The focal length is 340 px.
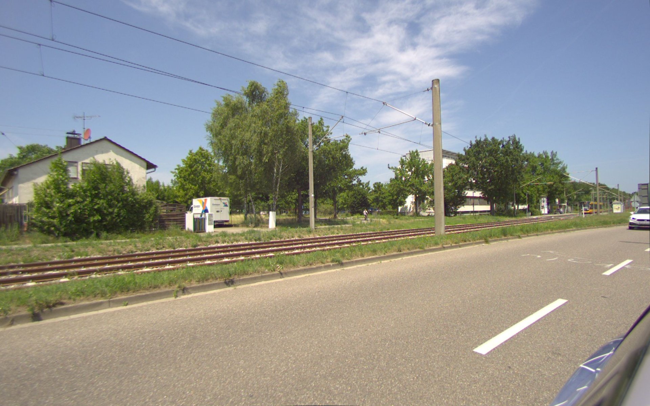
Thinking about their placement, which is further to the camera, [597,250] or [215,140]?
[215,140]

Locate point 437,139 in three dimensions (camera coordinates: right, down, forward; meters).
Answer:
(5.41, -2.63, 15.51)

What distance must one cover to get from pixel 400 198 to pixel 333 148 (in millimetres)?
41600

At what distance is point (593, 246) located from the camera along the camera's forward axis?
11477 mm

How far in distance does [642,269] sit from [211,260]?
11566mm

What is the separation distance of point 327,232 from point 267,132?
983 centimetres

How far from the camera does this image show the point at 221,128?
3192cm

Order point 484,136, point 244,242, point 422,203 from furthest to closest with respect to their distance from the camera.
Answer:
point 422,203 → point 484,136 → point 244,242

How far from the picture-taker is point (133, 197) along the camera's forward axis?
1986cm

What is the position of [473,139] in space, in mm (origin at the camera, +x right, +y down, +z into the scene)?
(27613, -10459, 60935)

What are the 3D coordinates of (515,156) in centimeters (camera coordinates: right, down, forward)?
(2987, -628, 5145)

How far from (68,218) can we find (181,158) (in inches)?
1519

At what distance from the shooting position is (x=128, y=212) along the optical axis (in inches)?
779

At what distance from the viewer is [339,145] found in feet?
109

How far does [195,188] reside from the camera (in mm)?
52273

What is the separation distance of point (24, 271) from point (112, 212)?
10.6 m

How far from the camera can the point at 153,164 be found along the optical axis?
28801mm

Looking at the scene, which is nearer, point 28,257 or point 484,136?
point 28,257

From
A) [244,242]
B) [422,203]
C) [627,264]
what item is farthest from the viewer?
[422,203]

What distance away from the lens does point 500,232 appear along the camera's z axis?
1366 centimetres

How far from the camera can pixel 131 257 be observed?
12436mm

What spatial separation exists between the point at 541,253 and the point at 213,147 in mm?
27008

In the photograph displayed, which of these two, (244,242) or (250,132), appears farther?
(250,132)
